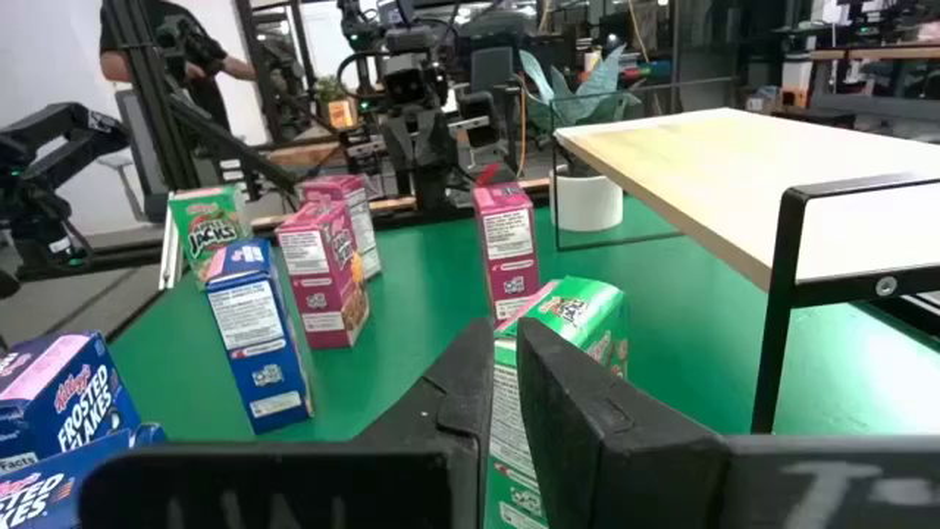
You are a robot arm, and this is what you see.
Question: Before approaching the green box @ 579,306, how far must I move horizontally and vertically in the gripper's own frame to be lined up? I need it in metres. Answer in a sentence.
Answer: It's 0.039 metres to the right and 0.039 metres down.

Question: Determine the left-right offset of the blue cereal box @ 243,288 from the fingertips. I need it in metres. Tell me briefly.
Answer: 0.154 metres to the left.

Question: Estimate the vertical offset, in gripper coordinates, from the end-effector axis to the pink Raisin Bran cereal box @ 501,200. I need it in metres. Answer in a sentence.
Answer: Go 0.035 metres down.

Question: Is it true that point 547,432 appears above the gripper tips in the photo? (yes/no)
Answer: No.

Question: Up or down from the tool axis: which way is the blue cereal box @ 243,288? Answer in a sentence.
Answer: It's down.

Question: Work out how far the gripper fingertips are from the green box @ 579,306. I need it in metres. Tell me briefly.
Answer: 0.116 metres, roughly.

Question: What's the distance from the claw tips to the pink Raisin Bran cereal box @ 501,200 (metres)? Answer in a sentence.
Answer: It measures 0.291 metres.

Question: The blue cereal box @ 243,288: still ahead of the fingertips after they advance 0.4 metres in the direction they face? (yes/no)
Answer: No

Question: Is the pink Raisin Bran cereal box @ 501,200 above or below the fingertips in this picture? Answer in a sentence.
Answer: The pink Raisin Bran cereal box @ 501,200 appears above the fingertips in the picture.

